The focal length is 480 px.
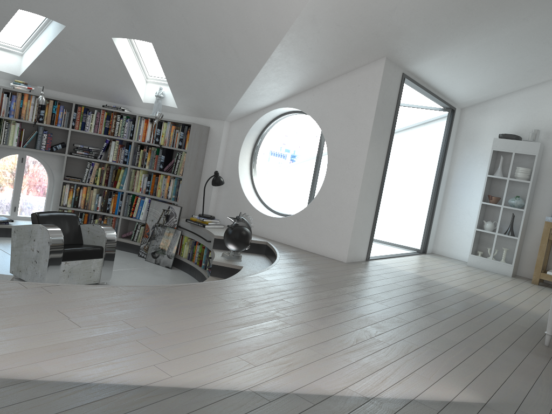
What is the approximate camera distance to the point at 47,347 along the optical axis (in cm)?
217

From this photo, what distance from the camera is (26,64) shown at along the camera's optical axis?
21.5 feet

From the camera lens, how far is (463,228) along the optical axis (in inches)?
307

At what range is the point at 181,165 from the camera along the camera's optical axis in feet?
22.5

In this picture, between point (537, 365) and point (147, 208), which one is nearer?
point (537, 365)

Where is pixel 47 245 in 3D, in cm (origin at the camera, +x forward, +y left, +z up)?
(478, 228, -52)

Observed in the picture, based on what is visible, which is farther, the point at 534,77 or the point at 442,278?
the point at 534,77

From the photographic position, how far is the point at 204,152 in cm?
701

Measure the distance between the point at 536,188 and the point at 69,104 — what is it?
7140 mm

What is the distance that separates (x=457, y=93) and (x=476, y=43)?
1.67 meters

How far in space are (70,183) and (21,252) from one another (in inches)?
85.7

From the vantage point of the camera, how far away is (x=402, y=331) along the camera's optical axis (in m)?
3.39

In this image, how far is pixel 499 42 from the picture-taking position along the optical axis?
5602mm

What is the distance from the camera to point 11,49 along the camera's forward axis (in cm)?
650

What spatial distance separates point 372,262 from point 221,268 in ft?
6.45

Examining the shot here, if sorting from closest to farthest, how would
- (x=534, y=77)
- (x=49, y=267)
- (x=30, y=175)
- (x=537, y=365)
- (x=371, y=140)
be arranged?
(x=537, y=365), (x=49, y=267), (x=371, y=140), (x=534, y=77), (x=30, y=175)

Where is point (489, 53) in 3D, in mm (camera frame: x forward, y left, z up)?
(5879, -2630, 1711)

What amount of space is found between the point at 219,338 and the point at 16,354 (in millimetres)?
1004

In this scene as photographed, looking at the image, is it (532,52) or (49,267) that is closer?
(49,267)

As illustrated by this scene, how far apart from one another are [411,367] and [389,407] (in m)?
0.59

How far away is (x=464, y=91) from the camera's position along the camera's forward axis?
7.13 meters

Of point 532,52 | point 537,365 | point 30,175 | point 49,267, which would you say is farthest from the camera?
point 30,175

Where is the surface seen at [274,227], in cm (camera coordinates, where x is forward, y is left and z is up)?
(635, 2, -47)
